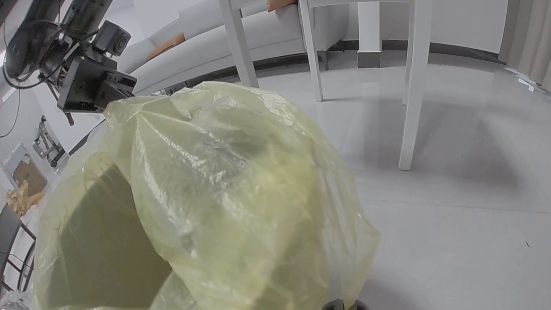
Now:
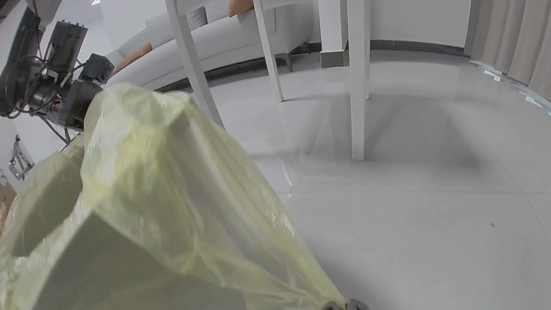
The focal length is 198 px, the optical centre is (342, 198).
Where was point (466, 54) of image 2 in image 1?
[501, 61]
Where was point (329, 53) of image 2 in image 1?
[366, 53]
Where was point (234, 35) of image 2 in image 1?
[272, 30]
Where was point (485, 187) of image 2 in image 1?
[521, 205]
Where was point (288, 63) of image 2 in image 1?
[325, 60]
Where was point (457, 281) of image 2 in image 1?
[493, 294]
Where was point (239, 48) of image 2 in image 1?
[277, 42]
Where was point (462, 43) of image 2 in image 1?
[497, 49]
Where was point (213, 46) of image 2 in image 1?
[249, 39]
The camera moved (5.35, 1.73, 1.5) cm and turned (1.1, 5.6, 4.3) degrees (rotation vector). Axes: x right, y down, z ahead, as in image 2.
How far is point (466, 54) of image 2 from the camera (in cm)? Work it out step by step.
In image 1: (501, 61)
Lens distortion: too large to triangulate
Depth: about 149.3 cm
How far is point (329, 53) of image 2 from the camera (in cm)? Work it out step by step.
In image 1: (366, 53)
Lens distortion: too large to triangulate
Depth: about 100.4 cm
